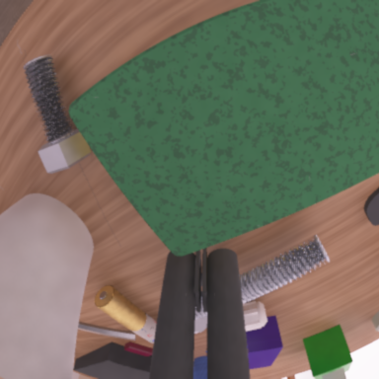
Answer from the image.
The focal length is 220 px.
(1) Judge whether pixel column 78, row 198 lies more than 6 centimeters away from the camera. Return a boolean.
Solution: True
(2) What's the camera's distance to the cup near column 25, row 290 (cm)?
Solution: Approximately 5.7 centimeters.
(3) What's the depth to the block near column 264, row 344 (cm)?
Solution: It's about 13.5 centimeters away.
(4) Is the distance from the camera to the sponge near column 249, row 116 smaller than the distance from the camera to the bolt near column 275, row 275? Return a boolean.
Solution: True
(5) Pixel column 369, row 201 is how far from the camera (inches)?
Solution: It's 3.5 inches away.
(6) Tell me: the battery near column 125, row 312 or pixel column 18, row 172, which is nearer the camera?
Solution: Pixel column 18, row 172 is in front.
